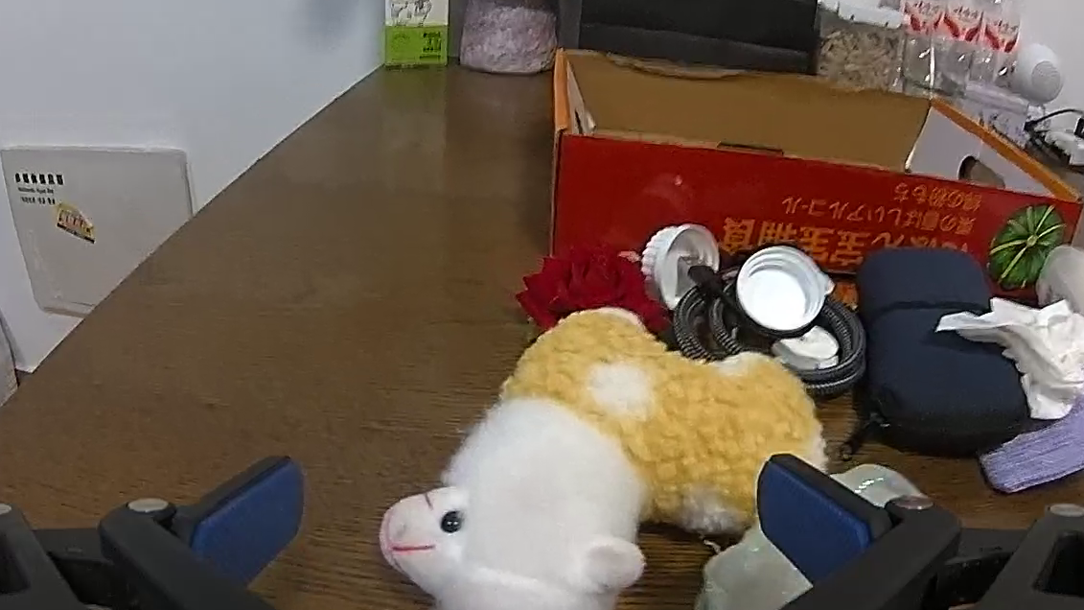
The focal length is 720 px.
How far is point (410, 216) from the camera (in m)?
0.425
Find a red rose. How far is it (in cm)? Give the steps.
Position in the image: (576, 280)
Opposite edges: (524, 288), (645, 289)
Apparent size = √((645 - 524)² + (289 - 288)²) = 121 px
Actual size ≈ 5.2 cm
Depth = focal length · actual size / apparent size = 720 · 5.2 / 121 = 30.9 cm
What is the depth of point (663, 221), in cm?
35.7
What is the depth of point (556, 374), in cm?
20.4
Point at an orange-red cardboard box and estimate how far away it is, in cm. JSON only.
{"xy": [704, 163], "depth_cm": 33.9}
